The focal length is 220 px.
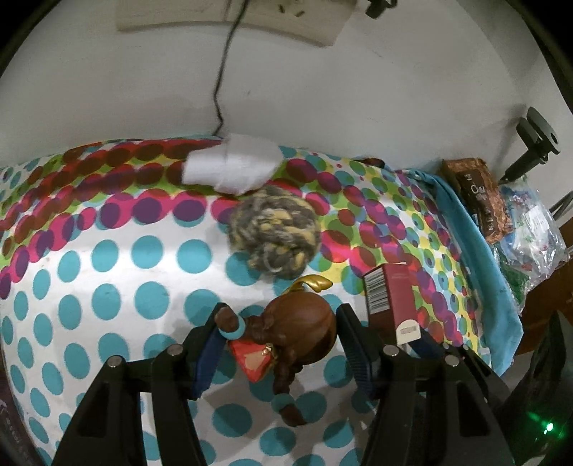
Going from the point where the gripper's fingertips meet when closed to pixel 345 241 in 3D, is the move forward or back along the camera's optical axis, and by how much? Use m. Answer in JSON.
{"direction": "forward", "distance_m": 0.048}

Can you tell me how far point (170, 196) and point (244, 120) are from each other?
9.9 cm

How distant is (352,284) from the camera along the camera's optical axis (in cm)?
16.3

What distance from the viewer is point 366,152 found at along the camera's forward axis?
235 millimetres

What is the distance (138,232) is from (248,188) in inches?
3.37

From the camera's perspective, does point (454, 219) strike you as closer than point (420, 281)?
No

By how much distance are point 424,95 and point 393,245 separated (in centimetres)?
16.9

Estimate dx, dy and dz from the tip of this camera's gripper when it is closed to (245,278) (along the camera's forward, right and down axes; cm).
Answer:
(1.1, -2.4, -1.5)

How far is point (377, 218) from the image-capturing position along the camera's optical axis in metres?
0.205

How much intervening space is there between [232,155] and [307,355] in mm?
128

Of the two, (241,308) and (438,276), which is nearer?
(241,308)

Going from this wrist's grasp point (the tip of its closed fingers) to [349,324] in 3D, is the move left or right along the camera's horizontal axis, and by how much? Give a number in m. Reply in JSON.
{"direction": "right", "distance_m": 0.031}

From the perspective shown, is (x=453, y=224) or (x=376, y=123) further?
(x=453, y=224)

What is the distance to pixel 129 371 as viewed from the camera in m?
0.061

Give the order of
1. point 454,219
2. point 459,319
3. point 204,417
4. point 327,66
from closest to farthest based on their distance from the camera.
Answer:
point 204,417, point 327,66, point 459,319, point 454,219

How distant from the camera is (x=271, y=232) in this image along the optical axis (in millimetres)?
108

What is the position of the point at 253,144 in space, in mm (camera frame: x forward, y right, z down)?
(144, -21, -73)

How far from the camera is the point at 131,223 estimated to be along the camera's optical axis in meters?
0.130

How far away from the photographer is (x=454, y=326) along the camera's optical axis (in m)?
0.183

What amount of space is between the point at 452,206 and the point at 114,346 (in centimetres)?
39.0

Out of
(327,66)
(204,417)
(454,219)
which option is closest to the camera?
(204,417)

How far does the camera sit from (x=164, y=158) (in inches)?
6.31

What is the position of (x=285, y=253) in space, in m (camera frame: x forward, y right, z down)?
(0.115, 0.001, 0.003)

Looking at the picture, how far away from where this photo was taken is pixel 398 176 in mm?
259

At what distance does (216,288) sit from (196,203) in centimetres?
6.6

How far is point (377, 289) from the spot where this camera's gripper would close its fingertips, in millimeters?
72

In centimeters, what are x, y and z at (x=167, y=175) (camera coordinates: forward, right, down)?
(15.4, -9.4, -5.8)
